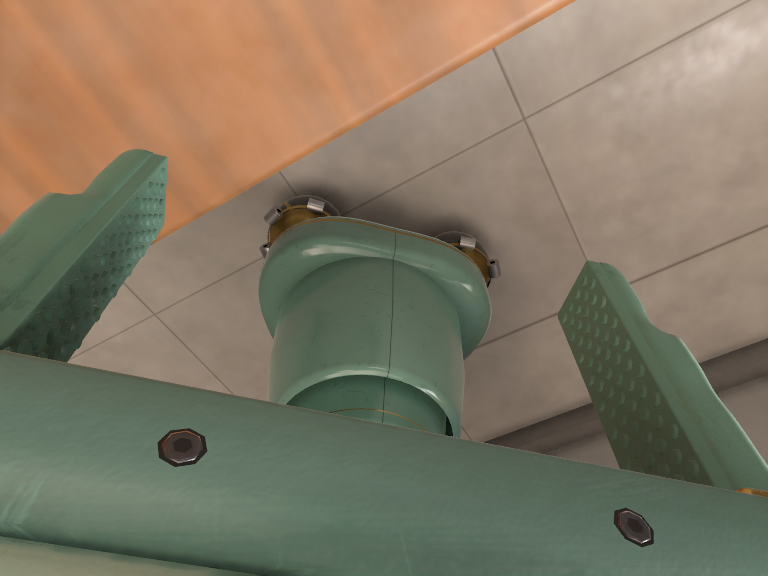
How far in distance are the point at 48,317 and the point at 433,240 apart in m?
1.035

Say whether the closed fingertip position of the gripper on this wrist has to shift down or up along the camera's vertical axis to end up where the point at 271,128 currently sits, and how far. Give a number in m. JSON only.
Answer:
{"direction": "up", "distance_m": 0.095}

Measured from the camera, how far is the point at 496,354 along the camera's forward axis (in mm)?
1506

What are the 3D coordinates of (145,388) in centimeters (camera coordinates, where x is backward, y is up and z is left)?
(-6.3, -1.1, 2.6)

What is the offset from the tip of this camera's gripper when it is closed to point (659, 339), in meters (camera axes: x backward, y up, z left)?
(0.026, -0.024, -0.062)

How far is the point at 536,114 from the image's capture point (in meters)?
1.155

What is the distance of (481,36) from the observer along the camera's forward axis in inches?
13.82

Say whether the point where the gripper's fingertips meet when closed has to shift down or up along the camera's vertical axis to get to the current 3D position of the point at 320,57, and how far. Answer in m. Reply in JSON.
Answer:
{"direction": "up", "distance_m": 0.133}

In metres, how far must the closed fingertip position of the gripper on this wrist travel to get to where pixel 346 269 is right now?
0.865

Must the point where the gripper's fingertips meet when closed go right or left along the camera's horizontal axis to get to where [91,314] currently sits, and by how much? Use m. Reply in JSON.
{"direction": "left", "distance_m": 0.055}

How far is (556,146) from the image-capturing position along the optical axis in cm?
119.1

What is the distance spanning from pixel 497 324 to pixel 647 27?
2.381ft

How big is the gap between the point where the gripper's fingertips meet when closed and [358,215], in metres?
1.143

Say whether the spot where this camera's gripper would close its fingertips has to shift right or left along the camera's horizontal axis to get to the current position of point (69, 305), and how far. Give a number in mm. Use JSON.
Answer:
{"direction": "left", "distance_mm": 53}

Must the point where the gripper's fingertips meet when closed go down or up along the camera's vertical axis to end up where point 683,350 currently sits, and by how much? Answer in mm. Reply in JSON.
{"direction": "down", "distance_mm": 26}

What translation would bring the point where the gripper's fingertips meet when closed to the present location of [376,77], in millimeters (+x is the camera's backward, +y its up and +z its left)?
(-213, 123, 3)

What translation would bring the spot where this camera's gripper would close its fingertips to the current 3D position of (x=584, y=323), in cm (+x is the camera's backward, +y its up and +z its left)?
(0.4, -2.1, -5.3)

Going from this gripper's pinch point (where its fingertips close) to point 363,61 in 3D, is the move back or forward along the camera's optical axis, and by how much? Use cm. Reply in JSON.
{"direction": "forward", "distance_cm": 20.7}

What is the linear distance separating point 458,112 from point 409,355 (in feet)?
1.810

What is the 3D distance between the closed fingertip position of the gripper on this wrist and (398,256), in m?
0.895
